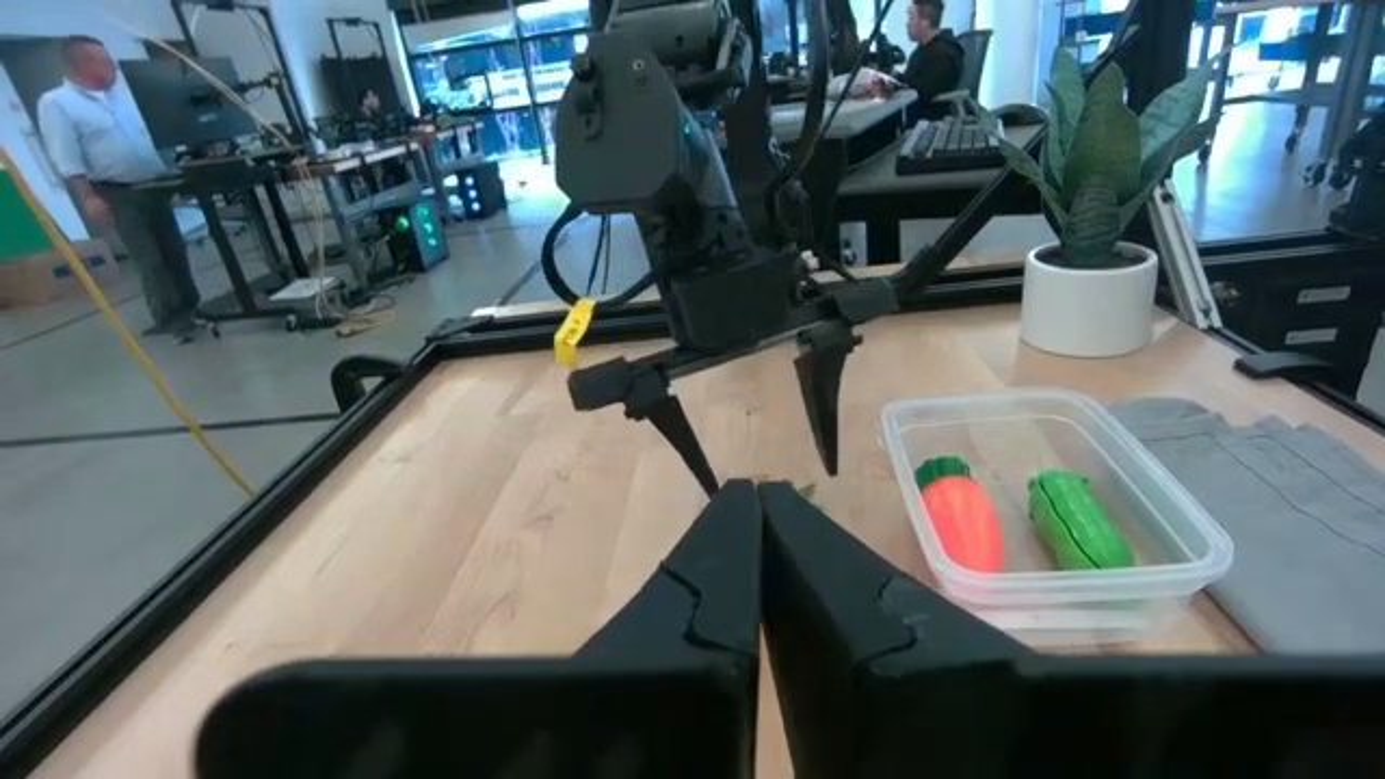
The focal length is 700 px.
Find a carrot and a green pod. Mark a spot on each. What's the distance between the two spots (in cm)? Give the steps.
Carrot: pixel (959, 505), depth ≈ 34.8 cm
Green pod: pixel (1078, 533), depth ≈ 33.3 cm
Gap across the image ≈ 5.3 cm
Depth gap = 34.8 - 33.3 = 1.5 cm
Total distance = sqrt(gap across the image^2 + depth gap^2) = sqrt(5.3^2 + 1.5^2) = 5.5 cm
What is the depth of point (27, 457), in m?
2.86
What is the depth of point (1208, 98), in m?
0.54
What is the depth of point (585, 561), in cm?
41.5
